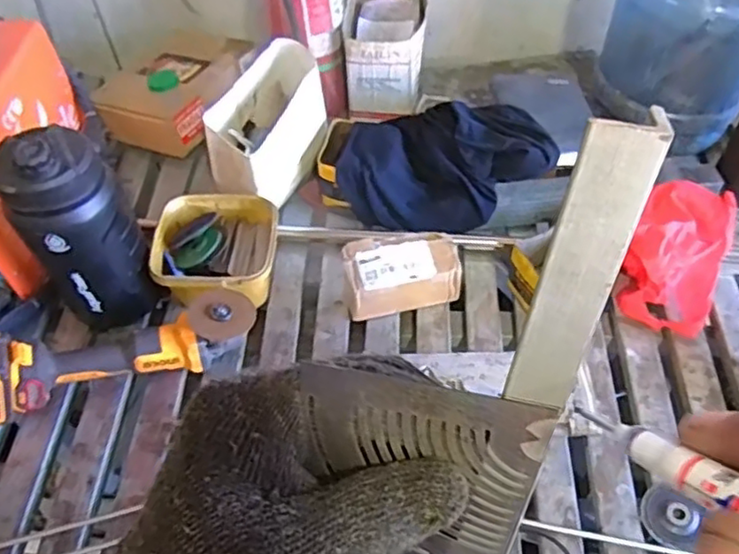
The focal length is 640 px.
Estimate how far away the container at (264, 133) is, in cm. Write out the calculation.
Opposite edges: (277, 38), (277, 208)
True span ≈ 27.7 cm
Span in pixels = 208 - 38 = 170 px
Distance from the camera = focal length · true span / span in pixels = 640 · 27.7 / 170 = 104.3 cm
